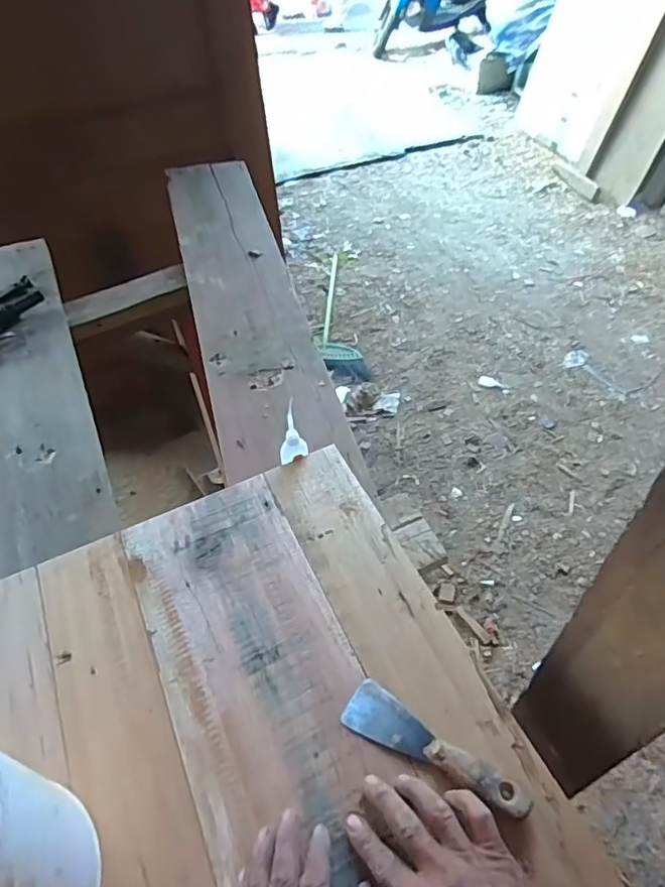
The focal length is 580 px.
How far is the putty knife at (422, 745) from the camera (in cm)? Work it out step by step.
Opposite edges: (351, 697), (522, 819)
Real size across the view ≈ 18.1 cm
Apparent size = sqrt((522 - 351)^2 + (819 - 697)^2) = 210 px
Distance = focal length * real size / apparent size = 580 * 18.1 / 210 = 50.0 cm
